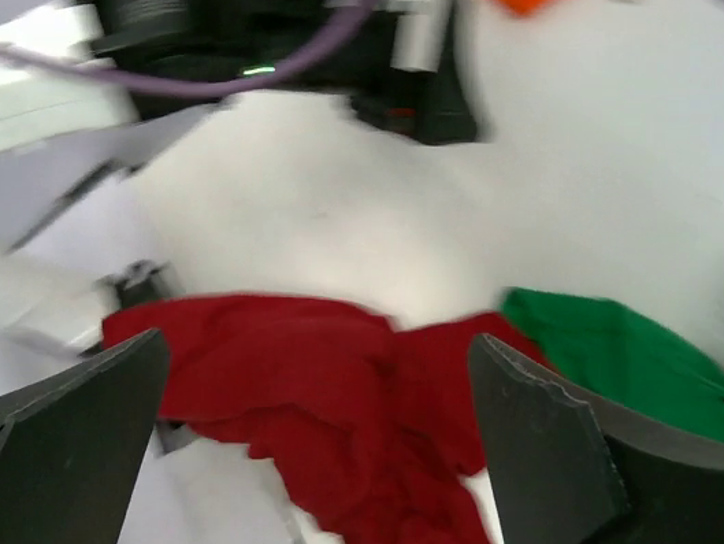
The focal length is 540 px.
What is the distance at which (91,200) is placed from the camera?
0.80 m

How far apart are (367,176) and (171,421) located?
384mm

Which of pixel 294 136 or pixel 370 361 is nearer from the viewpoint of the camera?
pixel 370 361

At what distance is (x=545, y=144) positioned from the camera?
61.0 centimetres

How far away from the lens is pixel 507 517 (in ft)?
0.39

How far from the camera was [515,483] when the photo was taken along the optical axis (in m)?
0.11

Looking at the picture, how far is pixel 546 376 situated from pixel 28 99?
0.32m

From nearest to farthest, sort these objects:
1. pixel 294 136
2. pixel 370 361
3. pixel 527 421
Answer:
1. pixel 527 421
2. pixel 370 361
3. pixel 294 136

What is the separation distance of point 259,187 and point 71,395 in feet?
2.10

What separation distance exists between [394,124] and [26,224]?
0.66 meters

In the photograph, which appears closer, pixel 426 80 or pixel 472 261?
pixel 426 80

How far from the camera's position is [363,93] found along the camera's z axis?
403 millimetres

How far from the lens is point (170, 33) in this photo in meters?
0.30

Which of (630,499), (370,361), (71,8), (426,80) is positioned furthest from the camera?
(370,361)

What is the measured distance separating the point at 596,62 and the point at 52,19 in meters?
0.56

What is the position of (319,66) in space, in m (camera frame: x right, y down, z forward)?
(-0.029, -0.138, 0.361)

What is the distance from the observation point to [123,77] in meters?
0.31

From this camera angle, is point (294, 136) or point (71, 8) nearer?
point (71, 8)

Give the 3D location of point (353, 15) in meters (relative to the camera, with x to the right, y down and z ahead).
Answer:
(-0.006, -0.165, 0.348)

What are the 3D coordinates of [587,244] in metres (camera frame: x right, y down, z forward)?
(0.232, -0.028, 0.560)

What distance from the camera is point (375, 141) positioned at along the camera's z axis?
681 mm

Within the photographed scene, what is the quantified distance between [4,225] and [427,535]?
725 mm

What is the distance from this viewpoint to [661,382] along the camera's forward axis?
17.80 inches
